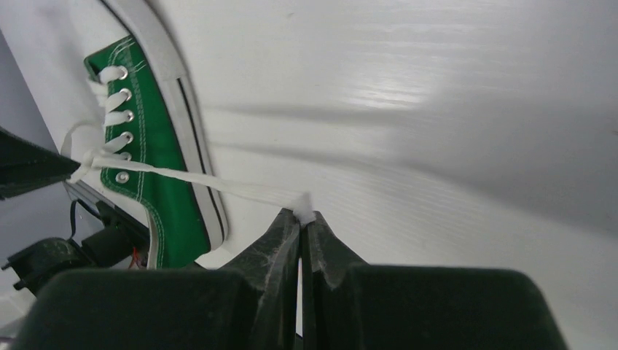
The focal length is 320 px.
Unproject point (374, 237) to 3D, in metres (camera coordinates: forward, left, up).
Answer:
(0.208, -0.045, -0.042)

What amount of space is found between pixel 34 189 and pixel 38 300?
41.2 centimetres

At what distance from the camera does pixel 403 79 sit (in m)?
0.153

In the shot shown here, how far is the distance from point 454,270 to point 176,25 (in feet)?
0.869

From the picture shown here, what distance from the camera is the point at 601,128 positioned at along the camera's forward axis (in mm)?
116

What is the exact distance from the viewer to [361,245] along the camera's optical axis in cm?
21.8

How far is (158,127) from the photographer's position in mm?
265

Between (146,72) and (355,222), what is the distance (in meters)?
0.198

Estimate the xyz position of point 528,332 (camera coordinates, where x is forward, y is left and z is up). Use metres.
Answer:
(0.030, -0.021, -0.015)

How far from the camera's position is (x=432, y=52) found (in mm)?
140

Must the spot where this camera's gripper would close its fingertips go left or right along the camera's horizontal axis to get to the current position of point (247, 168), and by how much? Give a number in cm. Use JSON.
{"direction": "left", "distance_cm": 4.6}

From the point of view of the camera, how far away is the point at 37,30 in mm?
416

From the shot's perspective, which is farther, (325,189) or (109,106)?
(109,106)

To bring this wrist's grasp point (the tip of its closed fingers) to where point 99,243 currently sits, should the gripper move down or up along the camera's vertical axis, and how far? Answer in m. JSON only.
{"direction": "down", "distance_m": 0.093}

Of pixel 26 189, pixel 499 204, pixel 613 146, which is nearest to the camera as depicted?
pixel 613 146

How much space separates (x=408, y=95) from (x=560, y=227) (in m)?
0.090

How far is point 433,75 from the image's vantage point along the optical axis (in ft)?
0.472

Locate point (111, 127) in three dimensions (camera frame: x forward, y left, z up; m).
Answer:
(0.261, 0.163, 0.038)

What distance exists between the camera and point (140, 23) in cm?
23.3

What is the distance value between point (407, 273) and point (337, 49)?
154mm

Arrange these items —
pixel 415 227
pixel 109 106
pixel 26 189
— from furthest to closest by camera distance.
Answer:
pixel 26 189 → pixel 109 106 → pixel 415 227

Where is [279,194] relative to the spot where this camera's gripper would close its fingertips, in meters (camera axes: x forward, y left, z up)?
(0.101, 0.019, 0.002)

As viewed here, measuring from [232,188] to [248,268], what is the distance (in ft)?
0.714

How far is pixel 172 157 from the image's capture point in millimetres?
277

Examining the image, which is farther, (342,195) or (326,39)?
(342,195)

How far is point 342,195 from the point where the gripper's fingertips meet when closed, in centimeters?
6.6

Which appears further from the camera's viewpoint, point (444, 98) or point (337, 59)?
point (337, 59)
